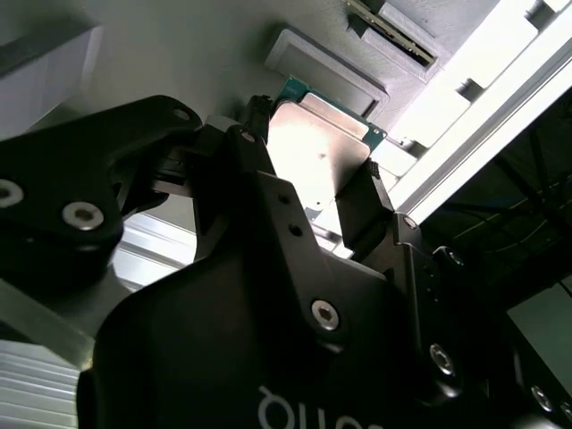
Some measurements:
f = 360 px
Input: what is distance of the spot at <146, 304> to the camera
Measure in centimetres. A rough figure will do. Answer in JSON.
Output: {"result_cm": 6}
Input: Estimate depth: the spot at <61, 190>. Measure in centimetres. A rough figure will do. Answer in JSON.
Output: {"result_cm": 7}
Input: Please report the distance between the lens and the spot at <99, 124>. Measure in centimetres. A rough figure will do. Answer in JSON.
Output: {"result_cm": 9}
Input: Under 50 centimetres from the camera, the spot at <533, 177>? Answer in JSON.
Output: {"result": false}
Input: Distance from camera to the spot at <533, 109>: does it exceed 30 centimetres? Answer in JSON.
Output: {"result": false}
